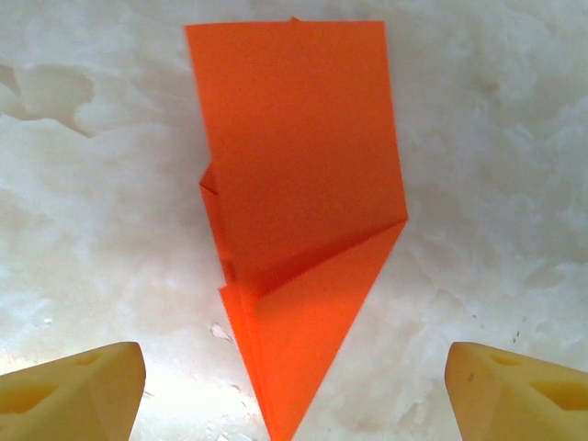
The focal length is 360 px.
Between the paper plane at column 299, row 184 and the surface at column 499, row 96, what's the distance in centimetres? No need to be exact. Return JSON. -> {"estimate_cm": 13}
What distance is there between the surface at column 286, row 63 and the surface at column 128, row 138 in centimetres? No need to be exact. Return JSON. -> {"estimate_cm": 8}
the paper plane at column 299, row 184 further than 7 centimetres from cam
Return JSON. -> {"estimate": true}
Which one is deeper in the image, the surface at column 286, row 63 or the surface at column 330, row 197? Return JSON. -> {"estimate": "surface at column 330, row 197"}
Which of the surface at column 148, row 155 and the surface at column 499, row 96 is the camera farther from? Return JSON. -> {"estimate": "surface at column 499, row 96"}
